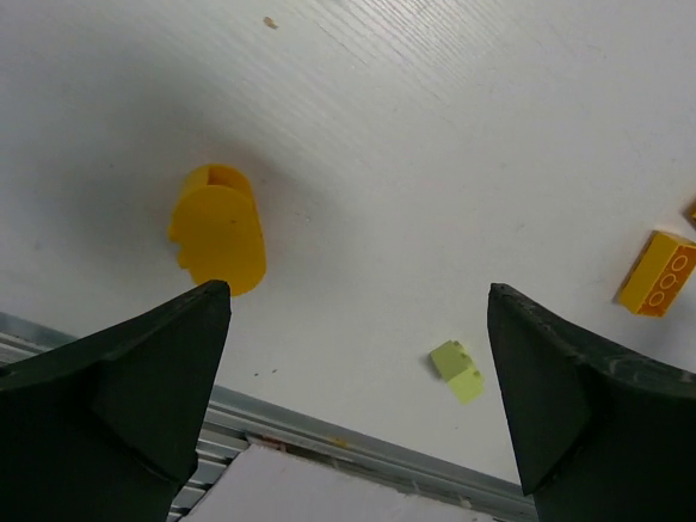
Prompt: Is the orange lego at (670,259) outside the sphere of radius 60 cm centered on the gripper fingertips?
Response: No.

Prompt: Imagine someone sliding the green lego at (451,361) over to the orange lego at (670,259). Right or left, in the image?
Response: right

Prompt: Would the gripper's fingertips stop short of the green lego at (451,361) on a forward move of 3 cm?
Response: Yes.

